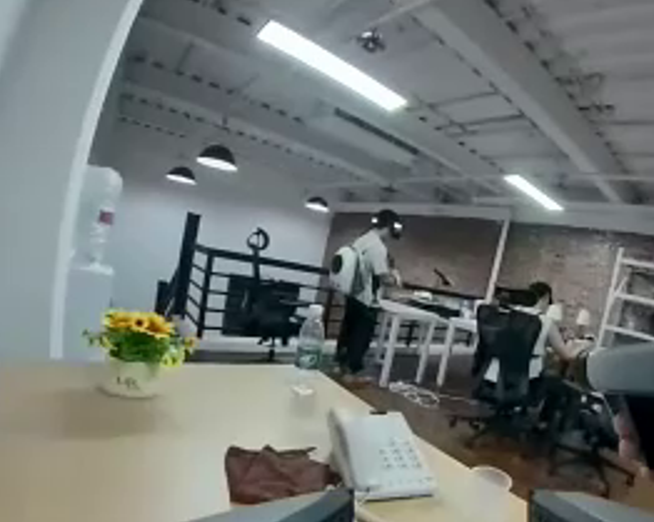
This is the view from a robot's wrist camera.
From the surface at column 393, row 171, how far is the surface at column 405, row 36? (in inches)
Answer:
My estimate is 109 in.
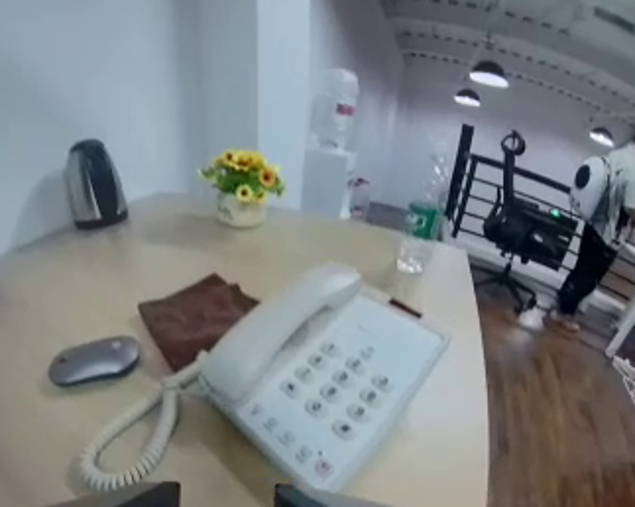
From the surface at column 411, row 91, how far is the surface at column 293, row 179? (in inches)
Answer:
My estimate is 171 in.
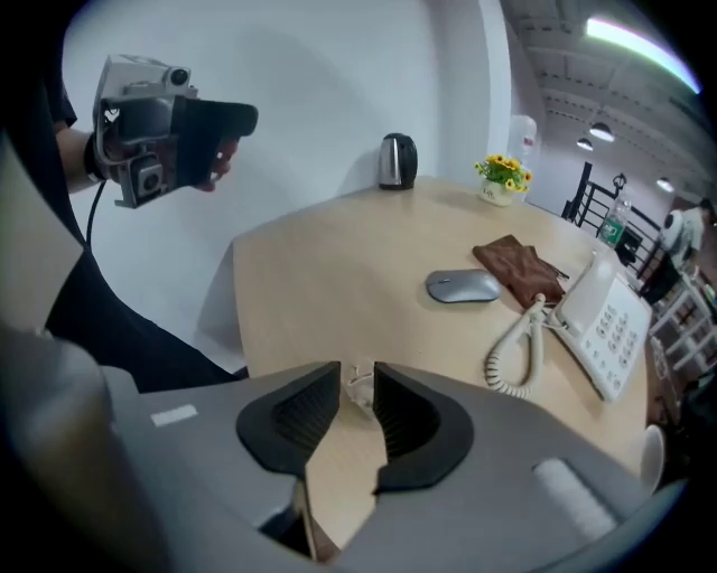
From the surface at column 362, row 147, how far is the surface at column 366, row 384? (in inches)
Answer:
My estimate is 31 in.
